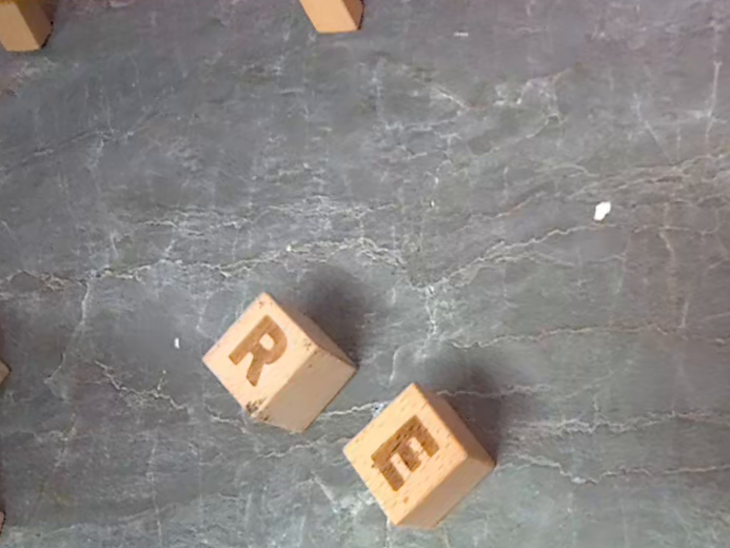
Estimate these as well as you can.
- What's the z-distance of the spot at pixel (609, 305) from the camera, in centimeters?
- Depth: 23.7 cm.
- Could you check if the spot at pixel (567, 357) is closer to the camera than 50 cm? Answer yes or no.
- yes
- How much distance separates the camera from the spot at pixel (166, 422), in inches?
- Approximately 11.8 in.
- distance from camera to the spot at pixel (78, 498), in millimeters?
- It's about 305 mm away.
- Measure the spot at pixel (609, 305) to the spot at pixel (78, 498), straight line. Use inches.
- Roughly 8.2 in.
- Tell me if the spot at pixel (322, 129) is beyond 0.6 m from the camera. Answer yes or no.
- no
